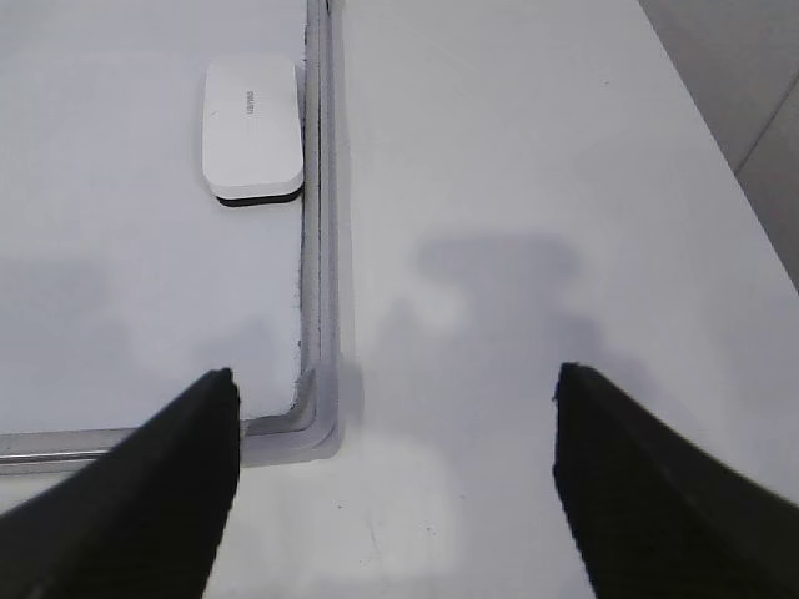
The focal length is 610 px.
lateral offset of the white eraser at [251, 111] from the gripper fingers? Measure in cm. 9.3 cm to the left.
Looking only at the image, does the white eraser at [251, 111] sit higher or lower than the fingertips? Higher.
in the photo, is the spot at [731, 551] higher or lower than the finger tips Lower.
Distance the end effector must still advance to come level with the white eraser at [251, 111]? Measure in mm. About 332 mm.
